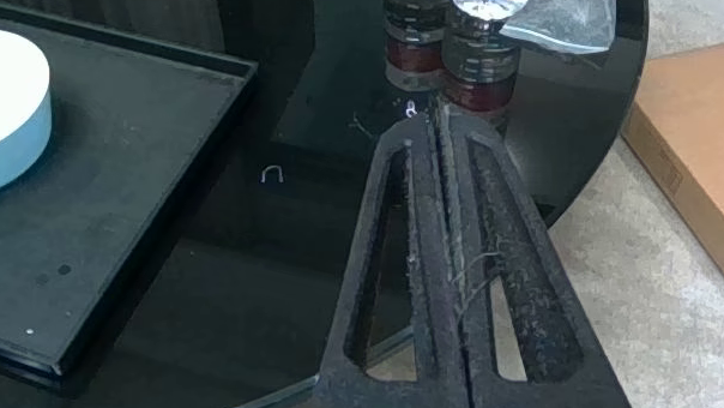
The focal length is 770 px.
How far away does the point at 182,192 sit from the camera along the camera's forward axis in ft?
1.561

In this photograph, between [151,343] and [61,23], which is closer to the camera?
[151,343]

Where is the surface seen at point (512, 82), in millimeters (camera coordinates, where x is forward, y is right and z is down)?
(548, 107, -88)

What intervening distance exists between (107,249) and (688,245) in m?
0.786

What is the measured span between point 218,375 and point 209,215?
10.7 centimetres

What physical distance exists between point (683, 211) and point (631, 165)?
10.6 cm

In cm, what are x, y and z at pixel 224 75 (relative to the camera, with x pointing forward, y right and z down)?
(54.3, -9.8, -9.1)

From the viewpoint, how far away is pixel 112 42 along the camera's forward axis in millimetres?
555

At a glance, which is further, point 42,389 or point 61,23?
point 61,23

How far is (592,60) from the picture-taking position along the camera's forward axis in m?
0.564

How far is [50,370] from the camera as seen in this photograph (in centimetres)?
39.6

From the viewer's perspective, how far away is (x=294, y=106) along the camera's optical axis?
0.530 meters

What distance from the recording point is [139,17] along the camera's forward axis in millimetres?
590

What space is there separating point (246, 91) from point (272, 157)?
0.059 meters

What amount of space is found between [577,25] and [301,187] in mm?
255

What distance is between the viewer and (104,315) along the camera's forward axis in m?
0.423

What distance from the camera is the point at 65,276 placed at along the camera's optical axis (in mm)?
435

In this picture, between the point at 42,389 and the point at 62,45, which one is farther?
the point at 62,45

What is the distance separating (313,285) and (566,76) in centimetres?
25.2

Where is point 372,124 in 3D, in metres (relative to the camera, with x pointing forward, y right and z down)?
(0.520, 0.006, -0.054)

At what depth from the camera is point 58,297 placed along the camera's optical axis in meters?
0.426
